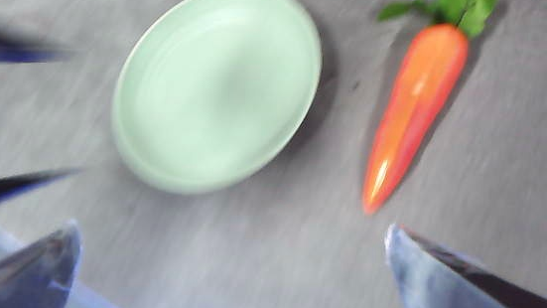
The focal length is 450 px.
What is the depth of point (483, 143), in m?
0.322
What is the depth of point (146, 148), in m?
0.429
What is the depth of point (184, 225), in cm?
38.8
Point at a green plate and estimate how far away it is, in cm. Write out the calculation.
Position in the image: (219, 83)
Opposite edges: (132, 171), (300, 4)
Apparent span = sqrt((300 - 132)^2 + (171 - 4)^2) = 237 px
Real span: about 21.8 cm
Distance = focal length * real span / apparent span = 450 * 21.8 / 237 = 41.4 cm
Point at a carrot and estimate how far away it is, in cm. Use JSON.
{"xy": [413, 112], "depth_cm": 31.9}
